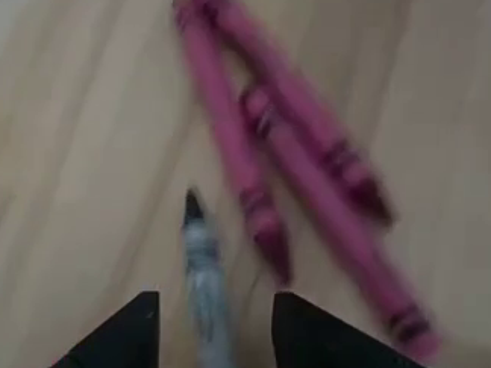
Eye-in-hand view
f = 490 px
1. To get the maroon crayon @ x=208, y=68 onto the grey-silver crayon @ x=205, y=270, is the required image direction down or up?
down
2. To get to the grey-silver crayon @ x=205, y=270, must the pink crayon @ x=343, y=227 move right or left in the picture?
left
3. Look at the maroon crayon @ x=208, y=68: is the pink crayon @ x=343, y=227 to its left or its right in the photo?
right
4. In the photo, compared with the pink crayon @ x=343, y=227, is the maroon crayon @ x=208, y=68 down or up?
up
